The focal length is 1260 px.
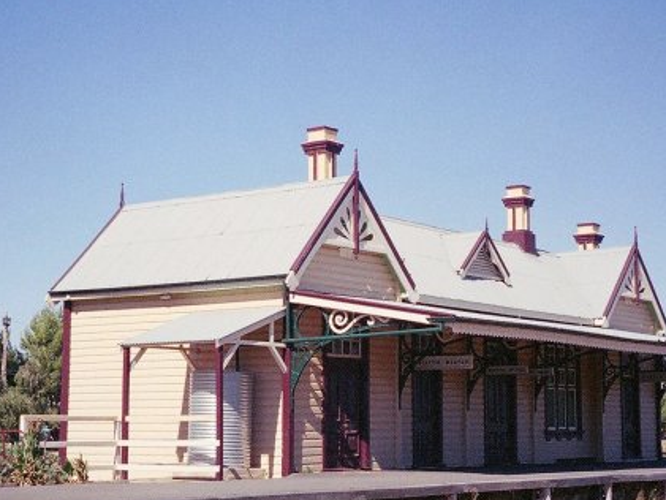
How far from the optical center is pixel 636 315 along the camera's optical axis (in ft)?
105

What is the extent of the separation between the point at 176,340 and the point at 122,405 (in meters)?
2.20

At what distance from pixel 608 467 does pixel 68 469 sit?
39.0 ft

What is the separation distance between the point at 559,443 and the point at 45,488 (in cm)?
1422

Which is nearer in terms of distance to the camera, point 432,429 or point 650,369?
point 432,429

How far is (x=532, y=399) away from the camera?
88.3ft

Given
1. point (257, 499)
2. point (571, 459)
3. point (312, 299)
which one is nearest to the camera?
point (257, 499)

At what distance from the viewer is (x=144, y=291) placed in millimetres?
21833

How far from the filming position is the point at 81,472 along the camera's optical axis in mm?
19289

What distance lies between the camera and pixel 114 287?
22.1m

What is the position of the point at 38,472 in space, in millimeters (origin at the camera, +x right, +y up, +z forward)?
(-4357, -3290, 18585)

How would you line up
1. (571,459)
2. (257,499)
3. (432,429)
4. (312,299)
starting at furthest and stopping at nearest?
(571,459), (432,429), (312,299), (257,499)

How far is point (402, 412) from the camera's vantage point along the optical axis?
22.9 m

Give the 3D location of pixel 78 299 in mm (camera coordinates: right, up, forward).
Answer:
(-4622, -905, 22878)

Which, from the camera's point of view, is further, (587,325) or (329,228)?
(587,325)

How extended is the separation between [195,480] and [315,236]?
14.6ft

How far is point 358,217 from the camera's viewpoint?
21924mm

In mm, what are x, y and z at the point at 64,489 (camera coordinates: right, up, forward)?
(-3480, -3101, 16238)

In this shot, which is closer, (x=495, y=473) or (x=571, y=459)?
(x=495, y=473)

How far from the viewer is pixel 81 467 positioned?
19.4 m

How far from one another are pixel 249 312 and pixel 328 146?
5566 mm

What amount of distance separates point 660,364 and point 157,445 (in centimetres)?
1742

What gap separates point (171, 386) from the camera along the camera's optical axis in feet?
68.5
